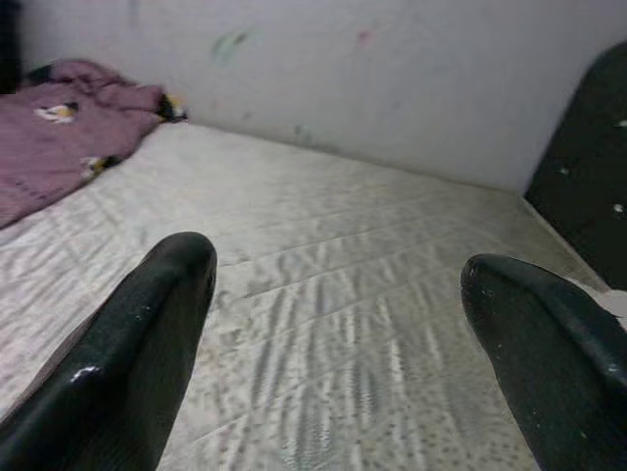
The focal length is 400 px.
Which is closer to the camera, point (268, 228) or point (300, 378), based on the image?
point (300, 378)

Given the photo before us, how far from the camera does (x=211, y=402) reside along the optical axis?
48.3 cm

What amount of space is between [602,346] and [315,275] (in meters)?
0.690

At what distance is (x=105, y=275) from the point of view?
63.4 centimetres

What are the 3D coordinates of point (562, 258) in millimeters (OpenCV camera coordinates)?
(644, 57, 1024)

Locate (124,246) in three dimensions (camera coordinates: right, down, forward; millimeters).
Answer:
(-342, 18, 703)

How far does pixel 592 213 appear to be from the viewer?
1034mm

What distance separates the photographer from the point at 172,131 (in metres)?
1.210

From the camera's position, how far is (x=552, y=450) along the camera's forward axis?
0.228ft

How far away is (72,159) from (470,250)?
0.952m

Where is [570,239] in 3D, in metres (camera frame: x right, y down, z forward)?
(0.710, 0.009, 1.093)

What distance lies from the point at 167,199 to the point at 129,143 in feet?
0.914

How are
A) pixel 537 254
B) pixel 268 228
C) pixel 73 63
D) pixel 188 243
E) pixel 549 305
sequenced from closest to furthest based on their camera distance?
pixel 549 305 → pixel 188 243 → pixel 268 228 → pixel 537 254 → pixel 73 63

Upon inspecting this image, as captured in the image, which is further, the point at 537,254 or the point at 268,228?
the point at 537,254

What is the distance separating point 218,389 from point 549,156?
1234mm

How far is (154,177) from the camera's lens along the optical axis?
94.2 cm

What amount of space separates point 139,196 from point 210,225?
0.593 ft

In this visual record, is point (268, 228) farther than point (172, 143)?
No

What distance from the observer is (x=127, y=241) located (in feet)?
2.355

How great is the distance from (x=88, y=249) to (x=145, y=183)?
275 millimetres

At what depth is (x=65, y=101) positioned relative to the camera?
109.4cm

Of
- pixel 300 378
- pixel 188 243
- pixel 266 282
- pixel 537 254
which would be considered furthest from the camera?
pixel 537 254

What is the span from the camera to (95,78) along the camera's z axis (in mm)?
1208
